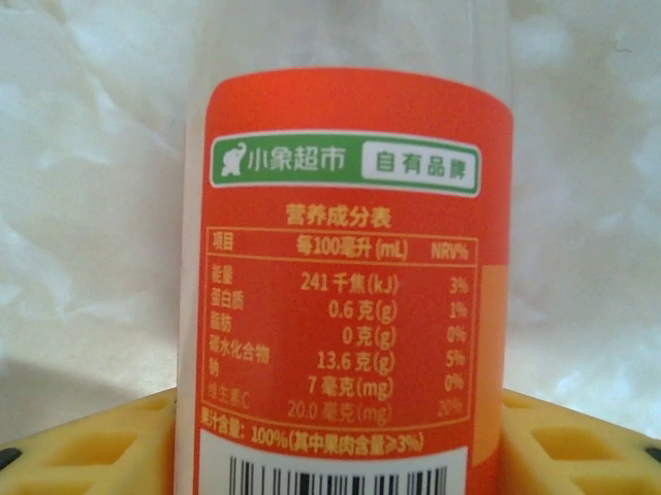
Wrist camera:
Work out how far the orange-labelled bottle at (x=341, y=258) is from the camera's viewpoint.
~5.5 cm
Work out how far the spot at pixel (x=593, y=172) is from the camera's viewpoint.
~11.2 cm
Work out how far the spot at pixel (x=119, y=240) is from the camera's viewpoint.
~10.6 cm
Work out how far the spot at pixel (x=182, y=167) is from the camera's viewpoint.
~10.4 cm
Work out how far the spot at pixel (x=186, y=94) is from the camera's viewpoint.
~10.1 cm
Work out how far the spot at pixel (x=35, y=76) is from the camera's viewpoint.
~9.8 cm
